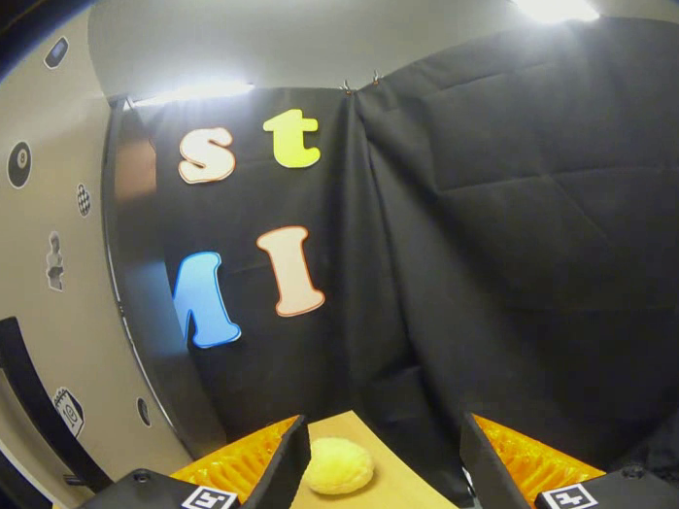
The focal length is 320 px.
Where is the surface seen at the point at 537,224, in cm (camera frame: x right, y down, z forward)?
(46.7, -9.6, 63.4)

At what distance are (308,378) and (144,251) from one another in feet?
2.29

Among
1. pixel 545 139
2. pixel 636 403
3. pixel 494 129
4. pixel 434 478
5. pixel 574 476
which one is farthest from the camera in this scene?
pixel 434 478

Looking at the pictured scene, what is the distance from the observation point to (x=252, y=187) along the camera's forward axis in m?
0.99

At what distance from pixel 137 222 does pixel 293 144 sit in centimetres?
76.1

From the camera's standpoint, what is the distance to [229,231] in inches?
36.46

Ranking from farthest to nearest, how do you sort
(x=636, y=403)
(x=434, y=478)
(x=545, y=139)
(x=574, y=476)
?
(x=434, y=478), (x=545, y=139), (x=636, y=403), (x=574, y=476)

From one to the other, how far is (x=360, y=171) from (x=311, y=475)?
1072 mm

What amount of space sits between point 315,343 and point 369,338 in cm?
18.4

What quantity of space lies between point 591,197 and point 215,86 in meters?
1.32

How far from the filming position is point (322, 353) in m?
0.97

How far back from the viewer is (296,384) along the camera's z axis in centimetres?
91.5

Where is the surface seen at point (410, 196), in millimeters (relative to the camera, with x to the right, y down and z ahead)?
(219, -212, 953)

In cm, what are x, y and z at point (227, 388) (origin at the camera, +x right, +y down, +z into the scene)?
(-35.4, 44.1, 82.2)

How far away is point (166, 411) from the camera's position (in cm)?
34.9

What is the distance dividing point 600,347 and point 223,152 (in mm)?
1258

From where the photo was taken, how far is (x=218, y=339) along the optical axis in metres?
0.83

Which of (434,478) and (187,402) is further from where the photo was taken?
(434,478)

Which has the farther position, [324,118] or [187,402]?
[324,118]

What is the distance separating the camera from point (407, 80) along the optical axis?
0.97 metres

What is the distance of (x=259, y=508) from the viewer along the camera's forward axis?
64mm

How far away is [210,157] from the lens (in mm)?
937

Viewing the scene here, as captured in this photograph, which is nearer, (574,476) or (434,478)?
(574,476)
